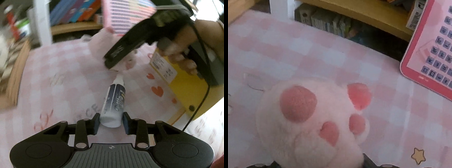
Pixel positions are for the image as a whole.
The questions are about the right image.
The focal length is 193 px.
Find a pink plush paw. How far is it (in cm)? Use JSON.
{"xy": [308, 125], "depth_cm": 9.5}
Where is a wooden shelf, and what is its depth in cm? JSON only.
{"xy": [355, 4], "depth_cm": 27.3}
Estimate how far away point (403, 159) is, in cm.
19.7
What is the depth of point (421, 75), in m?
0.242
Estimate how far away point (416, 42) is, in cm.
22.1
